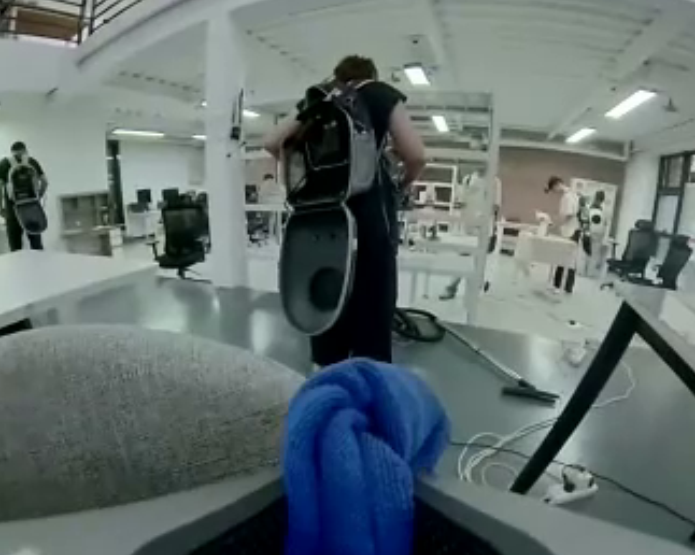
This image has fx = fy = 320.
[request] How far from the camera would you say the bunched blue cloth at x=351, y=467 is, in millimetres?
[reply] 71 mm
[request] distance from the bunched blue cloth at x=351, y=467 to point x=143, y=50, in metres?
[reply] 4.090 m
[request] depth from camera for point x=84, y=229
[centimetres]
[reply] 426.4 cm
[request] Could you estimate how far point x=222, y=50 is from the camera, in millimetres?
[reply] 2296 mm
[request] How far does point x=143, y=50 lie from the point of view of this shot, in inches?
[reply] 105.5 in
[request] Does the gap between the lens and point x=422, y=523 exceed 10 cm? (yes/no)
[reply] no
